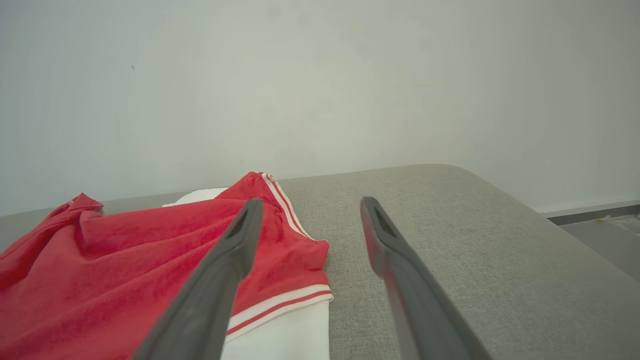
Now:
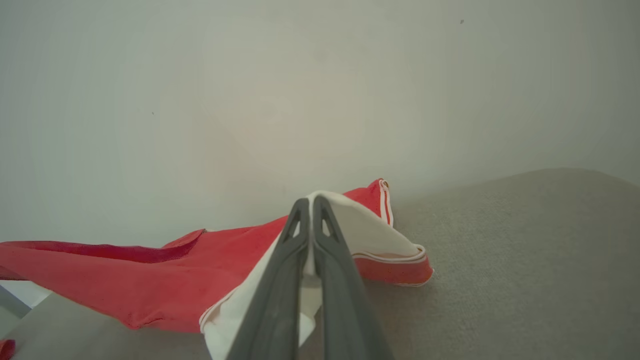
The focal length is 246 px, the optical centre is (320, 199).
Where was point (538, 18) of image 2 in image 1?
[444, 51]
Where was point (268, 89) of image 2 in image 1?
[246, 58]
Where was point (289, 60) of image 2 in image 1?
[267, 39]
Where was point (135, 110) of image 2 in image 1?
[111, 49]
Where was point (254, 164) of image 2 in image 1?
[221, 121]
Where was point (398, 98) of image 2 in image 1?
[347, 88]
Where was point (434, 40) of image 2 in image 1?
[376, 51]
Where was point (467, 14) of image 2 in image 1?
[400, 38]
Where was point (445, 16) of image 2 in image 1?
[385, 35]
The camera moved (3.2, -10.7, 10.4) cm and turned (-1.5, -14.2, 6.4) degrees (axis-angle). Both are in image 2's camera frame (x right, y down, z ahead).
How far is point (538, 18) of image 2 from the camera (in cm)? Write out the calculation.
Same point in image 1: (444, 51)
Lens distortion: too large to triangulate
Depth ≈ 35.0 cm
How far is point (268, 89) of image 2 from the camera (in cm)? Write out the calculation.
Same point in image 1: (246, 58)
Lens distortion: small
Without the rotation = (246, 58) rotated by (1.5, 14.2, -6.4) degrees = (294, 62)
Disparity in y = 62 - 89 = -27 px
Pixels from centre = 62 - 199 = -137 px
Depth = (focal length * move down - pixels from centre * move ahead) / disparity = (246 * (-10.7) - (-137) * 10.4) / (-27) = (-2632.2 - (-1424.8)) / (-27) = -1207.4 / (-27) = 44.7 cm
